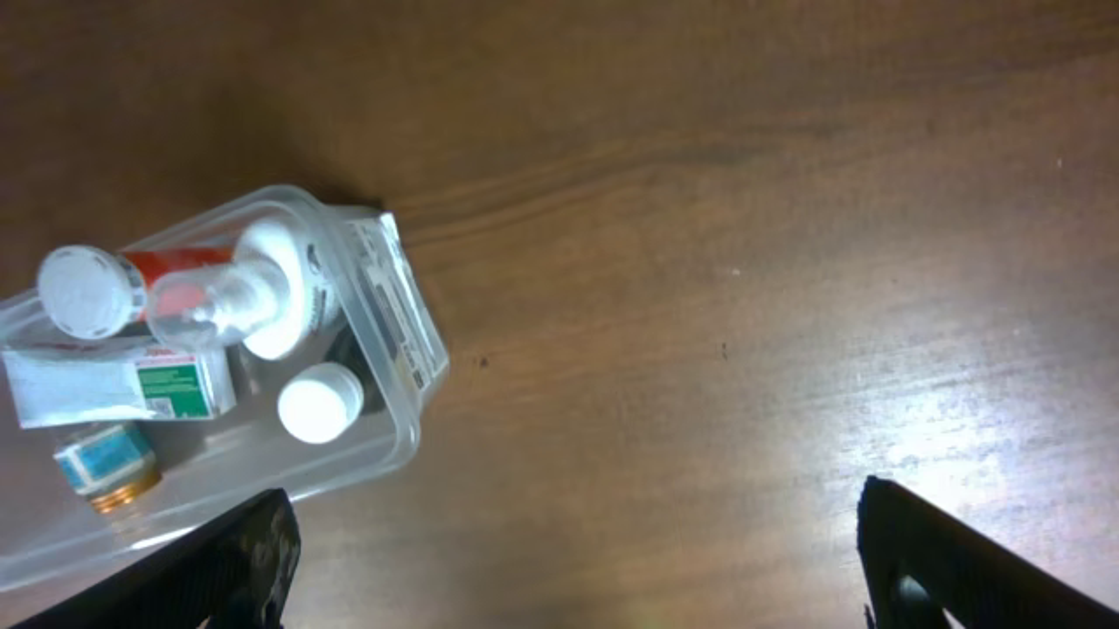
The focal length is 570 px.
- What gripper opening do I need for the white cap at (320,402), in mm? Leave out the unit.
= 35
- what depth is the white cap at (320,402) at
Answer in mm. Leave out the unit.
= 232
